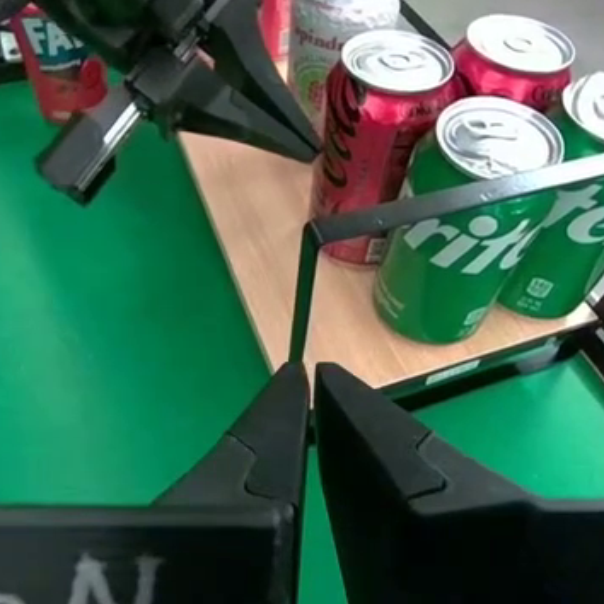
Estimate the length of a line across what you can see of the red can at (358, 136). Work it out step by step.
Actual size ≈ 10.3 cm
Endpoints: (312, 204), (425, 39)
Size in pixels = √((425 - 312)² + (204 - 39)²) = 200 px
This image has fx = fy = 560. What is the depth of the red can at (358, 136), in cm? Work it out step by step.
Depth = focal length · actual size / size in pixels = 560 · 10.3 / 200 = 28.8 cm
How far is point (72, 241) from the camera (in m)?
0.406
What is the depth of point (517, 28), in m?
0.285
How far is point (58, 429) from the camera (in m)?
0.319
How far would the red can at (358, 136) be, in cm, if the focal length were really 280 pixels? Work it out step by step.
Depth = focal length · actual size / size in pixels = 280 · 10.3 / 200 = 14.4 cm
